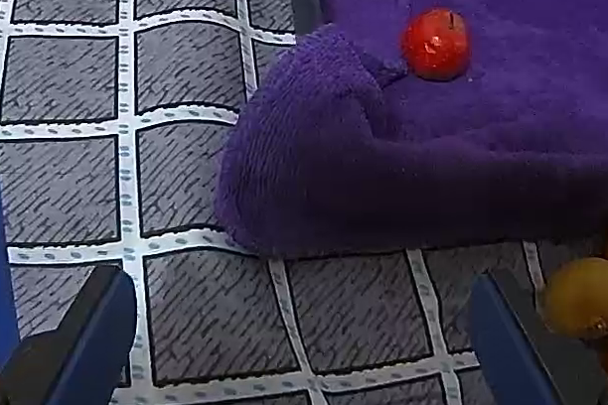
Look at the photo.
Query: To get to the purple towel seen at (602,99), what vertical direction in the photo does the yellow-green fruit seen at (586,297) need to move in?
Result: up
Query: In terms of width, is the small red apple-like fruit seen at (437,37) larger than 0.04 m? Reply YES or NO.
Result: NO
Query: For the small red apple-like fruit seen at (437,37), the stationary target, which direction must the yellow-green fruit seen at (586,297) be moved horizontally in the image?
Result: left
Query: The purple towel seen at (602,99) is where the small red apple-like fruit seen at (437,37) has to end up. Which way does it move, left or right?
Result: right
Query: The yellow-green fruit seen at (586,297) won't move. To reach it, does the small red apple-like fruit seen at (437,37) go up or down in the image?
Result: down
